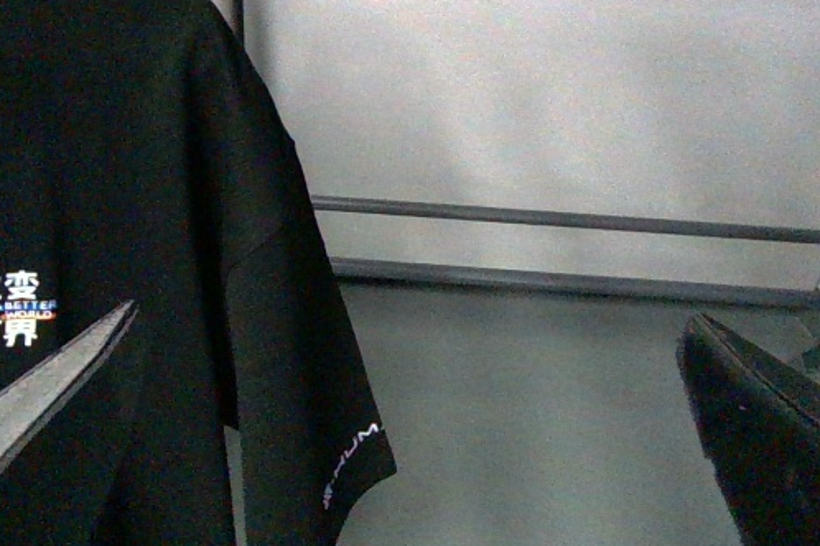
**Question:** How far laterally do the gripper fingers have to travel to be aligned with the black short-sleeved T-shirt located at (33,183), in inches?
**Answer:** left 6.3 in

**Question:** find the forward offset of the black short-sleeved T-shirt located at (33,183) from the fingertips along the gripper's pointing direction
(Unit: inches)
**Answer:** approx. 7.8 in

